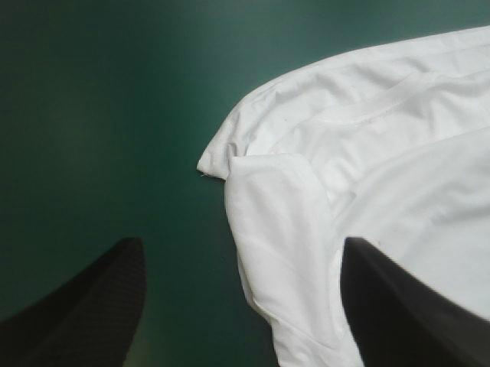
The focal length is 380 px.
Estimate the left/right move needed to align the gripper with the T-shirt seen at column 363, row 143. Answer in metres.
0.135 meters to the right
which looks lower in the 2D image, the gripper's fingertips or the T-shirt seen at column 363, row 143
The gripper's fingertips
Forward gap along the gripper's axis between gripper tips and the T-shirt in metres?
About 0.297 meters
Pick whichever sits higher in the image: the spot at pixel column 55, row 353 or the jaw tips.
The jaw tips
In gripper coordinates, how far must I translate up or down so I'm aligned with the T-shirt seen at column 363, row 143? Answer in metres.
0.054 meters down
